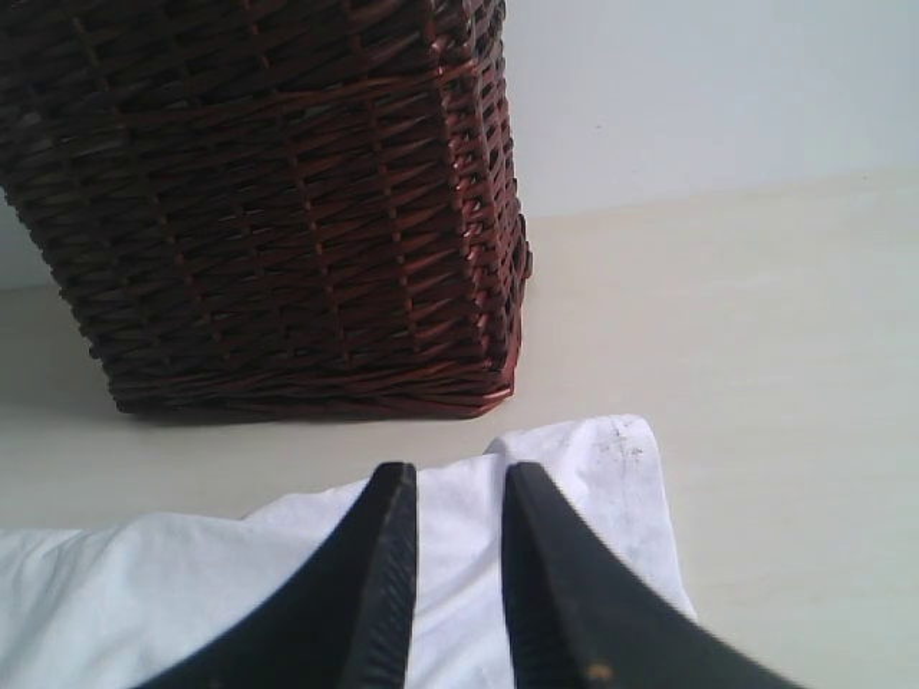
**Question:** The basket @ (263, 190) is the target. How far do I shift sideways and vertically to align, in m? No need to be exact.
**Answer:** left by 0.10 and up by 0.01

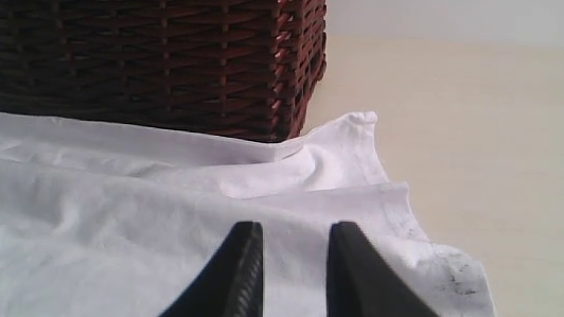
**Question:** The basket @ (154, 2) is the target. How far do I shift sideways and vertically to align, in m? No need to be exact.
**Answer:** left by 0.09 and up by 0.02

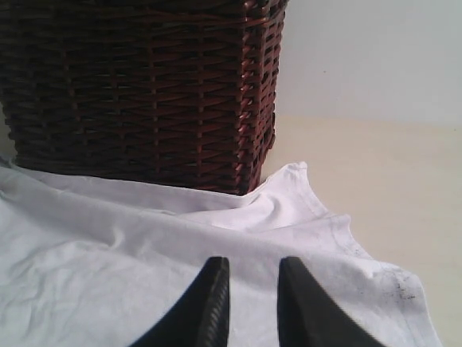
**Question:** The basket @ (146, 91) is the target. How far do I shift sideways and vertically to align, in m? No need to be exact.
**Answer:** left by 0.09 and up by 0.02

